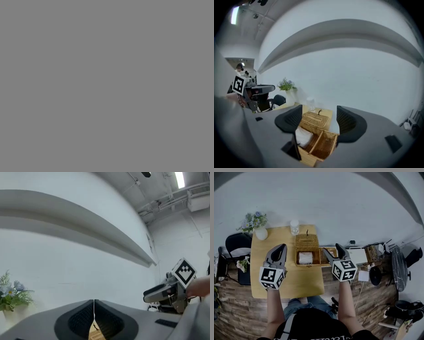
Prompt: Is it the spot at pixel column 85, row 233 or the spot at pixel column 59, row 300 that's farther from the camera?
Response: Looks like the spot at pixel column 85, row 233.

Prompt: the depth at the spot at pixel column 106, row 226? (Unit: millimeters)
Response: Around 550 mm.

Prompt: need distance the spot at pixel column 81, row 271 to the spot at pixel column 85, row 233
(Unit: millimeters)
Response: approx 299 mm

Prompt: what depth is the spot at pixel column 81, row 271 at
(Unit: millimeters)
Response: 420 mm, roughly.

